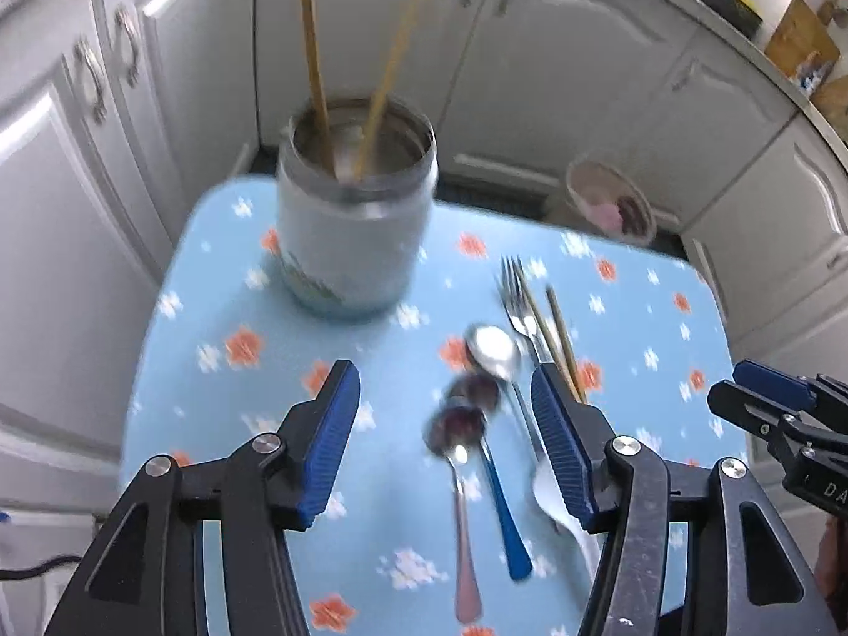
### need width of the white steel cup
8.6 cm

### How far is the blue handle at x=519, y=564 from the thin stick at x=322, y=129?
31.1 cm

